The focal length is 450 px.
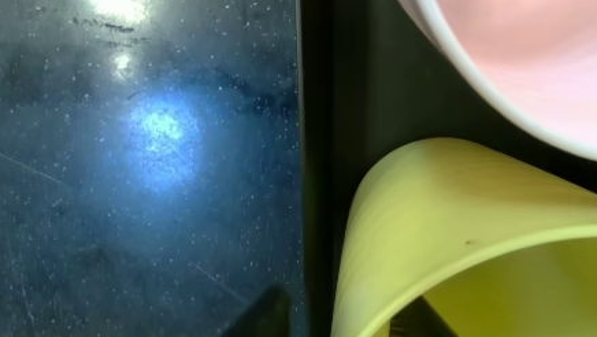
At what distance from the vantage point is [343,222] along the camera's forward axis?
5.74 inches

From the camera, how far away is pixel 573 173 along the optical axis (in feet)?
0.458

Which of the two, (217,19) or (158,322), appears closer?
(217,19)

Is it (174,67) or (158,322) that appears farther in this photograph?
(158,322)

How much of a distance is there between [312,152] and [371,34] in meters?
0.039

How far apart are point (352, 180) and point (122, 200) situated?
7.4cm

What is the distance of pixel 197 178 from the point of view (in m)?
0.145

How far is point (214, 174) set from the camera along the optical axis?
0.144 meters

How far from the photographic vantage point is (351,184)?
142 mm

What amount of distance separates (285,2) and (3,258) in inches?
4.84

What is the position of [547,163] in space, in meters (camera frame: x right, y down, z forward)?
(0.080, -0.002, 0.139)

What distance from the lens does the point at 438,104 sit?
0.443 ft

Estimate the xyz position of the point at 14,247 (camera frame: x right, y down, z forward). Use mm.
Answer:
(-93, 26, 147)

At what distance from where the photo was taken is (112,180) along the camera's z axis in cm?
14.3

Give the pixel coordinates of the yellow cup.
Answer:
(547, 276)

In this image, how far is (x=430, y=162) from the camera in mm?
116

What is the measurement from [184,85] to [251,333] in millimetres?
84
